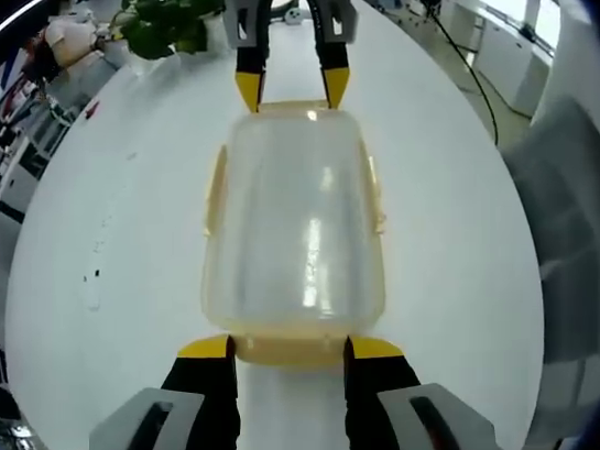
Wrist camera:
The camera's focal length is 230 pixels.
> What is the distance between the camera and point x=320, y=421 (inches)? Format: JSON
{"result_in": 5.9}
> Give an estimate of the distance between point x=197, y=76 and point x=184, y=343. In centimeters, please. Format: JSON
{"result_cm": 52.5}
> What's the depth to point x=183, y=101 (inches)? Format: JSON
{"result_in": 14.6}
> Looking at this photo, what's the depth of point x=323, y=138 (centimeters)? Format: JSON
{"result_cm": 20.9}
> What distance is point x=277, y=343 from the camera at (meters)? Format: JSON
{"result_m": 0.115}
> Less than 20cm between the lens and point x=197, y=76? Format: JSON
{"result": false}
